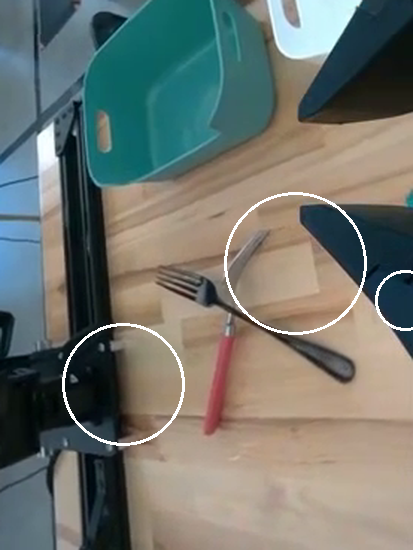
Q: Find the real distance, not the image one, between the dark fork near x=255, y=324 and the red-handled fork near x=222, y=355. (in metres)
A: 0.049 meters
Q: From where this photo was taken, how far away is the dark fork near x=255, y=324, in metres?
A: 0.416 meters
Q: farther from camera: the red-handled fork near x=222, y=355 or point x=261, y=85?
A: the red-handled fork near x=222, y=355
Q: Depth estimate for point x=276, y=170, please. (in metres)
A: 0.407 meters
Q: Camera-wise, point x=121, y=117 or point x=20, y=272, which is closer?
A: point x=121, y=117
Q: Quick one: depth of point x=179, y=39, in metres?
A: 0.454 meters
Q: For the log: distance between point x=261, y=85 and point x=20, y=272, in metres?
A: 2.772 meters
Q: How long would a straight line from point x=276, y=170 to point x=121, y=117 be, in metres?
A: 0.203 meters
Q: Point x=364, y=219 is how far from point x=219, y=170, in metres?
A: 0.399 meters
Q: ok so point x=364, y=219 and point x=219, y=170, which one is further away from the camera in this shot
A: point x=219, y=170
